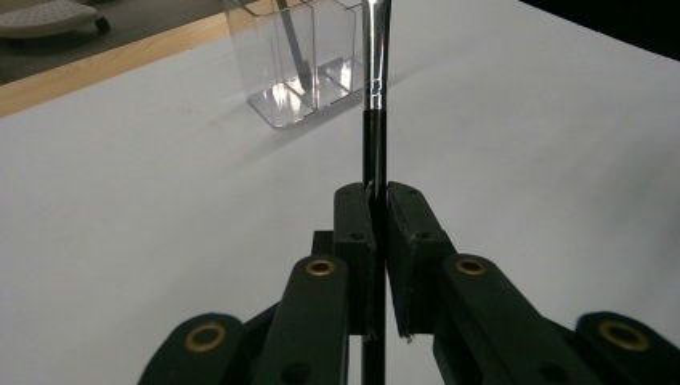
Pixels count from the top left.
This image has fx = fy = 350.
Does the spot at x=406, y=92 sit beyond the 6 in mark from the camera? yes
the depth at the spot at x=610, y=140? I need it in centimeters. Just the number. 30.5
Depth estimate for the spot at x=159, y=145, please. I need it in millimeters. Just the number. 296
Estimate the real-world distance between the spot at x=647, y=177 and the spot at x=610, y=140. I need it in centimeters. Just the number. 4.4
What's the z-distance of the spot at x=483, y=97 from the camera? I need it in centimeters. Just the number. 33.9
